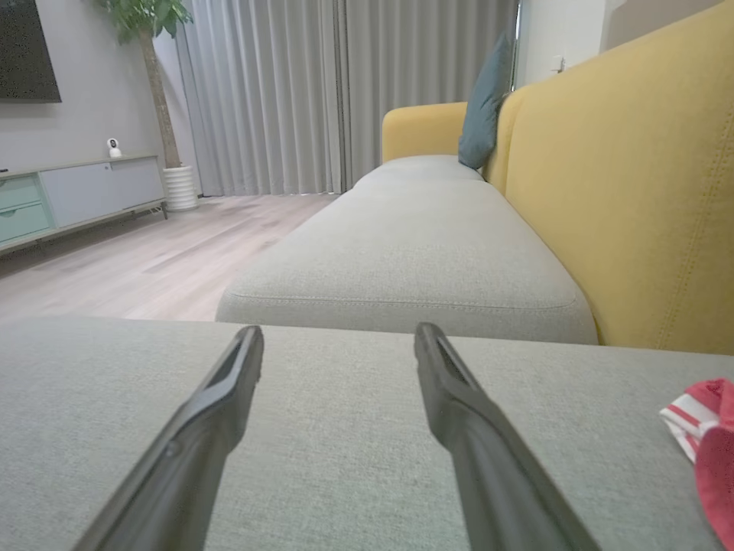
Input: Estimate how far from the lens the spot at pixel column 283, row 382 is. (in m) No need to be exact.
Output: 0.27 meters.
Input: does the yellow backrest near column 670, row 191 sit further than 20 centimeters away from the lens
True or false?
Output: True.
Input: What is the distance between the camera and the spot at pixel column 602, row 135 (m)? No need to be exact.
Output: 0.59 meters.
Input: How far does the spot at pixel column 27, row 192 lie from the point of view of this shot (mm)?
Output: 1864 millimeters.
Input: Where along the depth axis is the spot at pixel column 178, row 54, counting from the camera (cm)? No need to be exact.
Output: 355 centimeters.
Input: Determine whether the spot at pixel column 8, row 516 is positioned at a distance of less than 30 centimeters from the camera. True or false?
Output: True.
